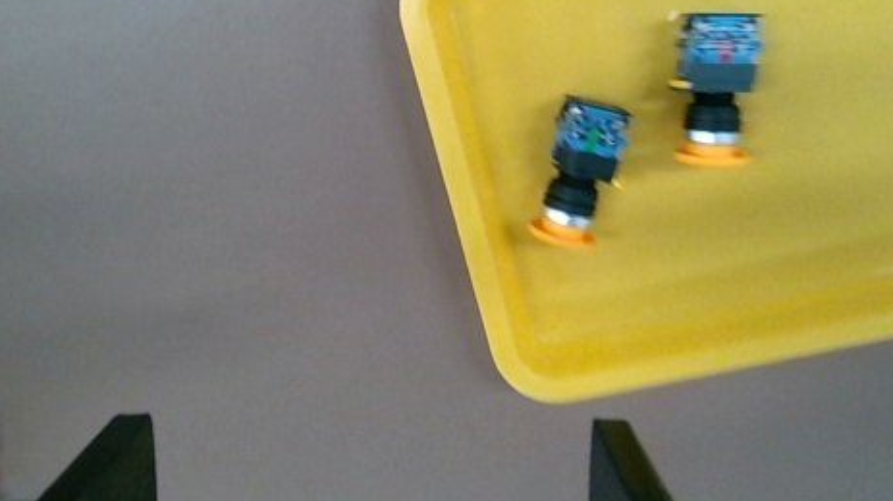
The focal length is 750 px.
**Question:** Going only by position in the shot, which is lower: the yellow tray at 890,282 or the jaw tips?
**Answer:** the jaw tips

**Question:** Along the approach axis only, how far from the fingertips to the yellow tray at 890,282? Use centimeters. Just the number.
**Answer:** 25.1

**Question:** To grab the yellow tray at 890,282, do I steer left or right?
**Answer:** right

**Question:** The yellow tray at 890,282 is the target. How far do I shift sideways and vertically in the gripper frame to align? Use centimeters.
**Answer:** right: 27.4; down: 3.5

